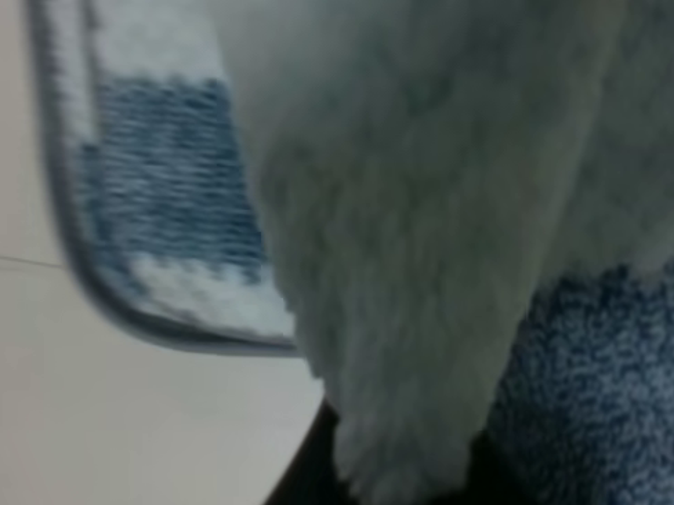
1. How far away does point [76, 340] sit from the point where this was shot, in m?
0.240 m.
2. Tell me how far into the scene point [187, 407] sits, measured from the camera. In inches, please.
9.3 in.
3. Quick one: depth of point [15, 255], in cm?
23.6 cm.
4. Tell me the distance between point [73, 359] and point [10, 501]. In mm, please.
61 mm.
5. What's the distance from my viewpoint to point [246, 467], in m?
0.237 m.
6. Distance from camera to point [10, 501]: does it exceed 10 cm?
Yes.
